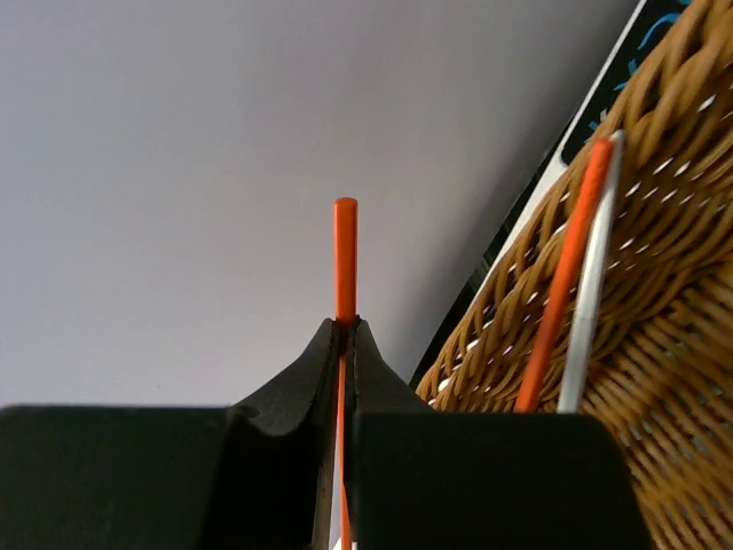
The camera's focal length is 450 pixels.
1. Guess how far the woven tray near x=669, y=390 is from the lens.
5.8 inches
2. Between the black strip near x=596, y=109 and the point at x=118, y=218, how far is it?
8.4 inches
3. Tell me the distance from the viewpoint to the black strip near x=596, y=109.
7.5 inches
4. More than 3 inches between the camera and the silver chopstick near x=593, y=262?
Yes
5. How far does the camera sit from the point at x=77, y=456?
1.2 inches
6. How far does the camera sit from the point at x=481, y=166?
8.9 inches
7. Judging from the image, how far is the silver chopstick near x=593, y=262 from the point at x=481, y=166?
4.8 inches
8. What's the spatial distance between the point at x=77, y=456 and the woven tray near x=669, y=390?
6.7 inches
